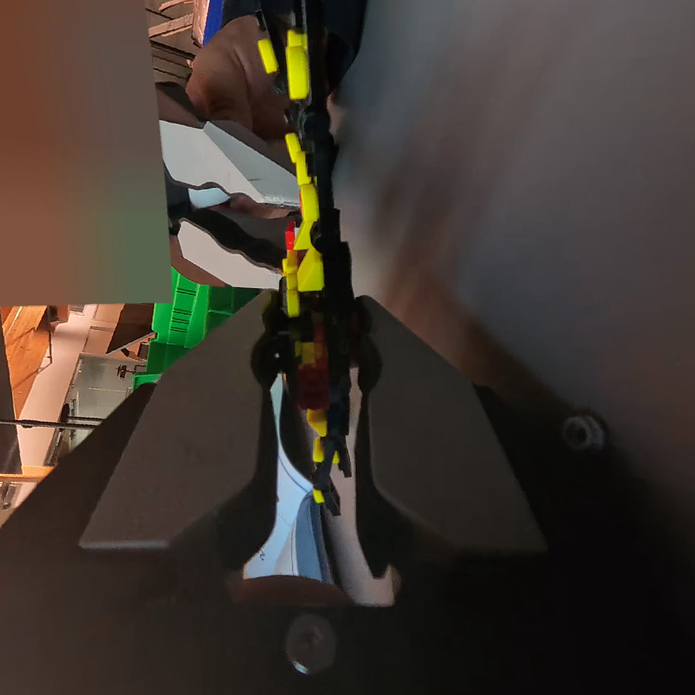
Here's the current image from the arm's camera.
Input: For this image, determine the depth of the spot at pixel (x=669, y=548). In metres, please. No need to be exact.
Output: 0.08 m
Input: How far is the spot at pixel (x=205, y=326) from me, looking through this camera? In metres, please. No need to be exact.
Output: 0.39 m
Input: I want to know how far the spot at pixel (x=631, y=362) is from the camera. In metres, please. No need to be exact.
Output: 0.09 m
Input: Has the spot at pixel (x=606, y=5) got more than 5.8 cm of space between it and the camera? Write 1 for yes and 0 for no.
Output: 1
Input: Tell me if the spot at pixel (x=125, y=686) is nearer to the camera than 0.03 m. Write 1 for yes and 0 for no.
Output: 0
